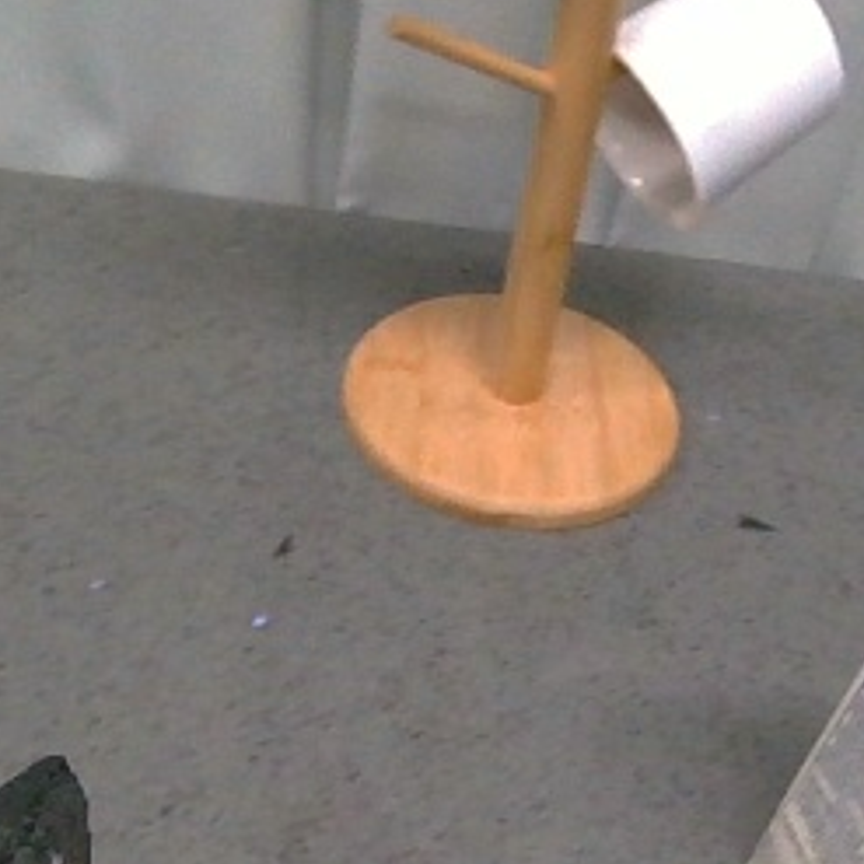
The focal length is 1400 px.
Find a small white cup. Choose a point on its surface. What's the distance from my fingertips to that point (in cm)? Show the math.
Where the fingertips would meet: at (669, 813), depth ≈ 10.2 cm
Small white cup: at (729, 64), depth ≈ 44.1 cm
Ahead = object depth − fingertip depth = 44.1 − 10.2 = 33.9 cm
Right of the fingertips ≈ 5.3 cm
Down from the fingertips ≈ -17.5 cm
Distance = √(ahead² + right² + down²) = √(33.9² + 5.3² + (-17.5)²) = 38.5 cm
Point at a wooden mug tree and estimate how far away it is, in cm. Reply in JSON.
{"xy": [505, 407], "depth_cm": 52.4}
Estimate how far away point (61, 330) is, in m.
0.53
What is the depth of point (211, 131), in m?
0.60
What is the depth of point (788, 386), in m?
0.59
